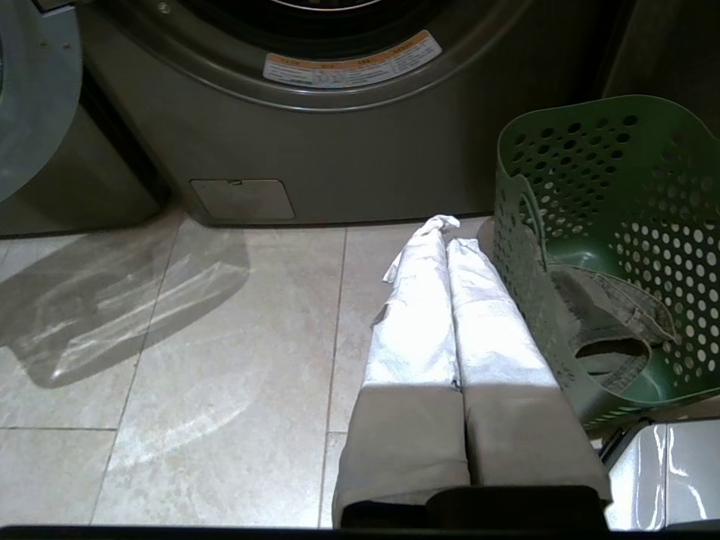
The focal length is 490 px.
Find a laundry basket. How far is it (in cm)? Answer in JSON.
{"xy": [619, 207], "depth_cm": 78.7}
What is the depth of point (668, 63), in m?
0.629
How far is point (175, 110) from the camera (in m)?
0.692
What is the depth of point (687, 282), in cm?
67.7
